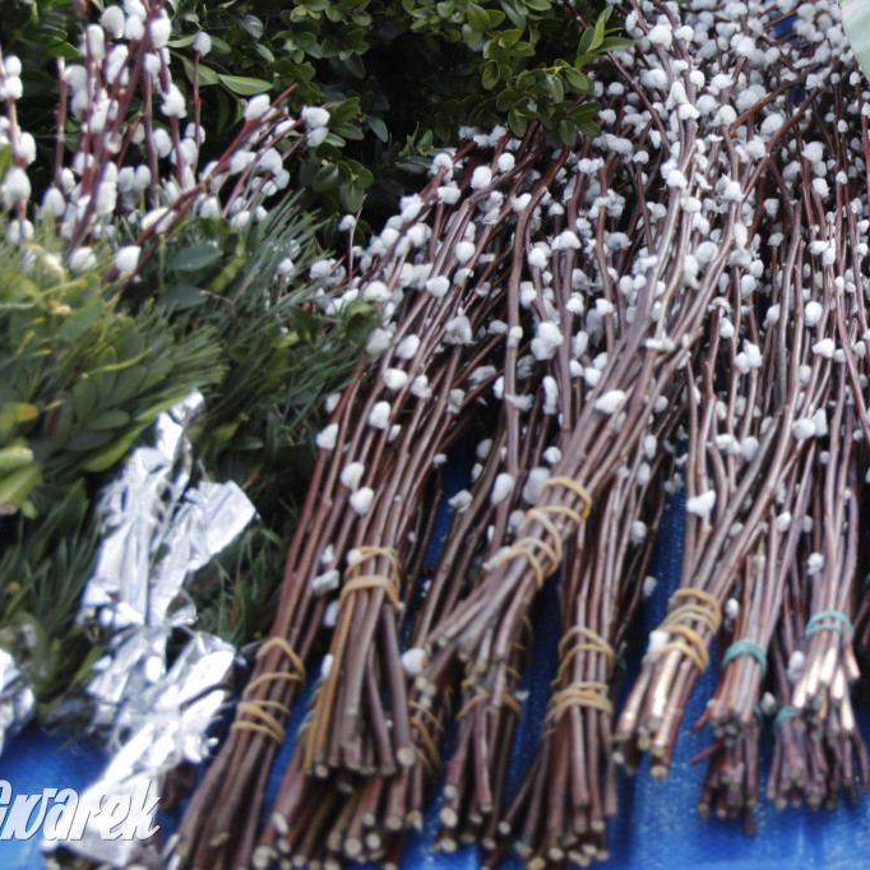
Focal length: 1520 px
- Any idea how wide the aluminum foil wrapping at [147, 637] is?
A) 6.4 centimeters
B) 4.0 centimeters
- A
